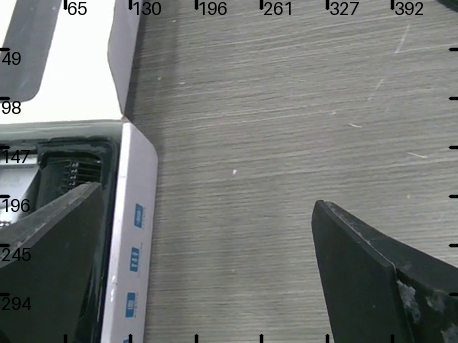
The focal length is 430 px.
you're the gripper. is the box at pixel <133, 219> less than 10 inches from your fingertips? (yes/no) Yes
